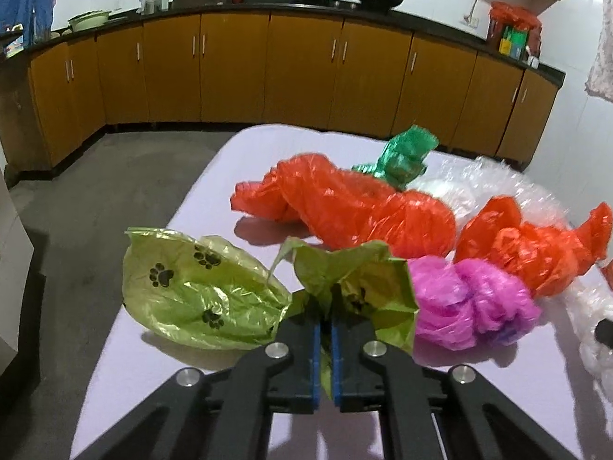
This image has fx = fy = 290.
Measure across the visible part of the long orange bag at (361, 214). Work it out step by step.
Physical size ~ 16.0 cm
Edges: (263, 177), (451, 249)
Size in the image = sqrt((451 - 263)**2 + (249 - 177)**2) = 201 px
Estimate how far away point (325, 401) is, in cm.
14.8
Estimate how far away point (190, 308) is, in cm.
13.4
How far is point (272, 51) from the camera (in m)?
1.29
